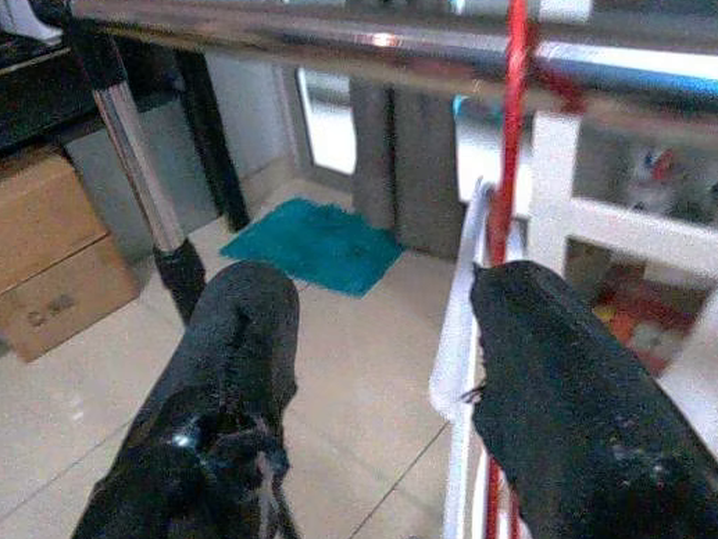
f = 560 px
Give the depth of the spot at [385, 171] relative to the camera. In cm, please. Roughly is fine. 124 cm
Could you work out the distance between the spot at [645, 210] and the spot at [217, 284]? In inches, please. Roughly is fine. 31 in
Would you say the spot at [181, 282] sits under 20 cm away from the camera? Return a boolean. false
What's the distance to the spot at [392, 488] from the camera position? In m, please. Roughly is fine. 0.97 m
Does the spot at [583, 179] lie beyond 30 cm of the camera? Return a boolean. true
